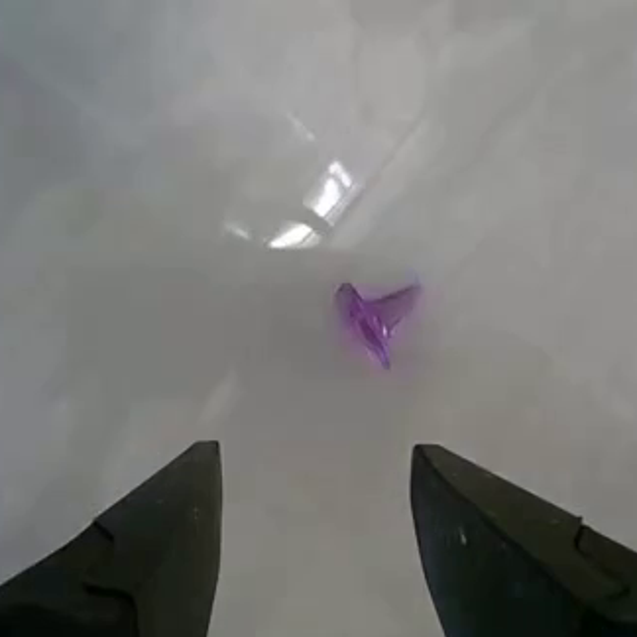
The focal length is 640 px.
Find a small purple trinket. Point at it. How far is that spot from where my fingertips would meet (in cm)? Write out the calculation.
Where the fingertips would meet: pixel (320, 471), depth ~ 11.0 cm
Small purple trinket: pixel (370, 315), depth ~ 16.5 cm
Ahead = object depth - fingertip depth = 16.5 - 11.0 = 5.5 cm
Right of the fingertips ~ 1.8 cm
Down from the fingertips ~ -3.1 cm
Total distance = sqrt(ahead**2 + right**2 + down**2) = sqrt(5.5**2 + 1.8**2 + (-3.1)**2) = 6.6 cm
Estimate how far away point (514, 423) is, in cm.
18.0
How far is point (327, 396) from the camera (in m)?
0.169
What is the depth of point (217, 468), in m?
0.096
